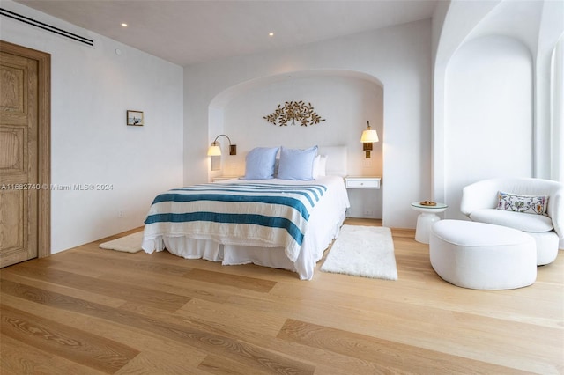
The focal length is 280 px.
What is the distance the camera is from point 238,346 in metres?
1.49

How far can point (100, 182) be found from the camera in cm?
363

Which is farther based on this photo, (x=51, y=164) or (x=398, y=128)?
(x=398, y=128)

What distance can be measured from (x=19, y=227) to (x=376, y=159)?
4.48 meters

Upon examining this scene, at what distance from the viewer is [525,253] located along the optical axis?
2031mm

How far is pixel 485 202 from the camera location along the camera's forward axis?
122 inches

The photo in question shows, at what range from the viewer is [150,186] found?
4379 mm

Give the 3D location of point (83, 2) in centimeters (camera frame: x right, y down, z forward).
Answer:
(-203, -190, 289)

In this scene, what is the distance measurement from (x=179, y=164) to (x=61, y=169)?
1967mm

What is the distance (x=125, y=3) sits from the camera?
2.96m

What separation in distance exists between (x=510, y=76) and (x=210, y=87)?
4.20m

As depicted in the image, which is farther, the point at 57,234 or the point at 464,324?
the point at 57,234

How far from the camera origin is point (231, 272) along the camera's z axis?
2.49 m

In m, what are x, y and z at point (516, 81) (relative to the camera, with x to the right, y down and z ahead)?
(2.72, -1.23, 3.27)

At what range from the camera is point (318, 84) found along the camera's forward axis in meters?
4.58

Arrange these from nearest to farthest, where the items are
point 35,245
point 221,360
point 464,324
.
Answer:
1. point 221,360
2. point 464,324
3. point 35,245

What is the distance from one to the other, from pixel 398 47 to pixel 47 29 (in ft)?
13.5

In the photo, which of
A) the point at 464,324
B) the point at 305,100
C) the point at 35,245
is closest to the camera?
the point at 464,324

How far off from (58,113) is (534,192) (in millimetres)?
5112

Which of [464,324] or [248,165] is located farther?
[248,165]

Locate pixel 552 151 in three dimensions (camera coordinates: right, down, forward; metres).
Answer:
(2.97, -0.39, 3.10)

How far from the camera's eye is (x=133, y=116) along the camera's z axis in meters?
4.03

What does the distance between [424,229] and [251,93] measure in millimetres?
3535
